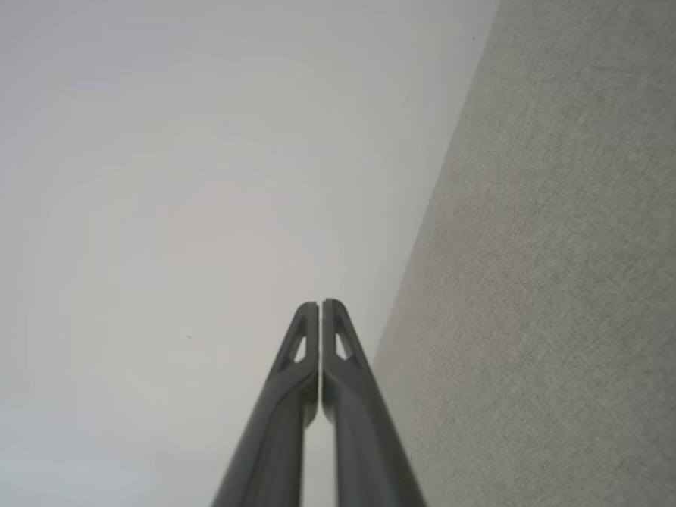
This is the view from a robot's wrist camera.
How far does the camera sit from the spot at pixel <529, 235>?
About 22.5 cm
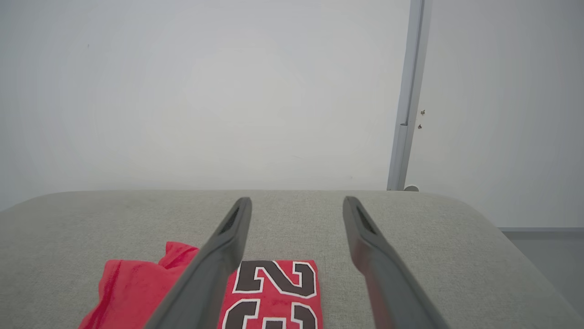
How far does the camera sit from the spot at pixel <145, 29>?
About 50.9 cm
